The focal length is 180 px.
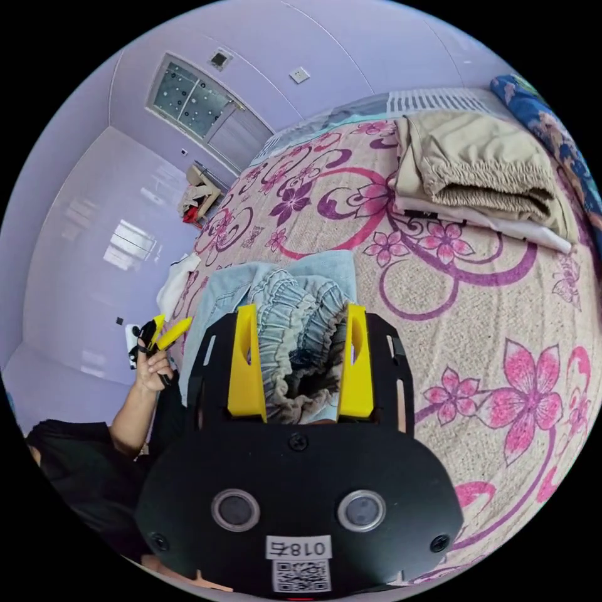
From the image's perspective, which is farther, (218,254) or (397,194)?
(218,254)

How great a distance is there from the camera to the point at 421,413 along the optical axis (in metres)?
0.12

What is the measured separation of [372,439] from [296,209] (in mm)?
399

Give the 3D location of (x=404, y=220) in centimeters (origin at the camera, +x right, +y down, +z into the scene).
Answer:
(13.8, -11.5, 19.6)

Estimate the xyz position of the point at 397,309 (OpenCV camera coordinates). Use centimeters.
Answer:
(10.3, 0.2, 17.1)

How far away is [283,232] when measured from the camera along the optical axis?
34.6cm

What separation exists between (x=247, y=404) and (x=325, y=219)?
30.0 centimetres

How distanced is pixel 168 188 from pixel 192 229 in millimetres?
677

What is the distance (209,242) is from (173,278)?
0.20 metres

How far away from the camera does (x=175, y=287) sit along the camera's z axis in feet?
1.88

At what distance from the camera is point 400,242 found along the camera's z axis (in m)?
0.19

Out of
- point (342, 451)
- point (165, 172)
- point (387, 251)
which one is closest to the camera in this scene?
point (342, 451)

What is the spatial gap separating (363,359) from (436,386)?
0.12m

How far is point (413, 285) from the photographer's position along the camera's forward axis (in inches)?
6.62

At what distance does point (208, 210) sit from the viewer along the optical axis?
185.2 cm

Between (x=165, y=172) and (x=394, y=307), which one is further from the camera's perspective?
(x=165, y=172)

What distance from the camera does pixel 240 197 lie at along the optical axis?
63.1cm

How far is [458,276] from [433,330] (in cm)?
6.5

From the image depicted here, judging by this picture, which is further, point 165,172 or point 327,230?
point 165,172

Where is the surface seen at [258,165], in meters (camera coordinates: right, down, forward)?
(-0.215, -0.725, 0.727)

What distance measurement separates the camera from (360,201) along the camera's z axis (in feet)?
0.83

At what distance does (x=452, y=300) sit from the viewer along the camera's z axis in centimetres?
13.9

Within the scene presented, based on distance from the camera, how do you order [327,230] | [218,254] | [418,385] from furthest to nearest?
1. [218,254]
2. [327,230]
3. [418,385]
